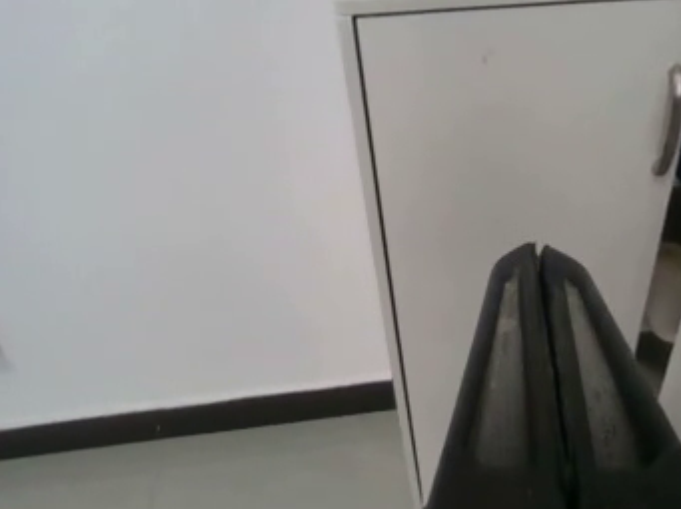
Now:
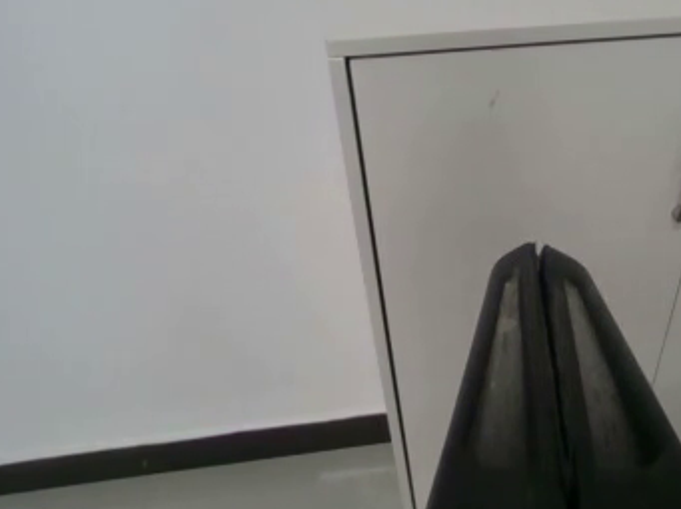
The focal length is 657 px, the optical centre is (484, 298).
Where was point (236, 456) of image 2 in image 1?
[246, 421]
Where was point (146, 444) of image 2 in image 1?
[161, 408]
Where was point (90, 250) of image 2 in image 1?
[112, 217]
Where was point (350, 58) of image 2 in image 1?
[357, 17]
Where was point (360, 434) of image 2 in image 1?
[367, 400]
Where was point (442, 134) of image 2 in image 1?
[441, 89]
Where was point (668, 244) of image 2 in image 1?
[647, 199]
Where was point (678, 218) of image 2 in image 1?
[656, 172]
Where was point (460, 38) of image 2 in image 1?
[457, 0]
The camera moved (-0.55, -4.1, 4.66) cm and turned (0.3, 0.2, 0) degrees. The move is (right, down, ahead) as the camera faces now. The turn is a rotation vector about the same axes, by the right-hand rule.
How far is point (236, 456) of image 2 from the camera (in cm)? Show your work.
Match in image 1: (246, 421)
Lens distortion: small
Corrected for the turn = (246, 421) rotated by (-0.3, -0.2, 0) degrees = (243, 425)
Disparity in y = 425 − 456 = -31 px
Pixels from centre = 425 − 298 = 127 px
Depth = (focal length × move down − pixels from centre × move ahead) ÷ disparity = (657 × (-4.1) − 127 × 4.66) ÷ (-31) = (-2693.7 − 591.82) ÷ (-31) = -3285.52 ÷ (-31) = 106.0 cm
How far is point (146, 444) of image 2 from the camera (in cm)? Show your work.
Match in image 1: (161, 408)
Lens distortion: small
Corrected for the turn = (161, 408) rotated by (-0.3, -0.2, 0) degrees = (158, 412)
Disparity in y = 412 − 444 = -32 px
Pixels from centre = 412 − 298 = 114 px
Depth = (focal length × move down − pixels from centre × move ahead) ÷ disparity = (657 × (-4.1) − 114 × 4.66) ÷ (-32) = (-2693.7 − 531.24) ÷ (-32) = -3224.94 ÷ (-32) = 100.8 cm
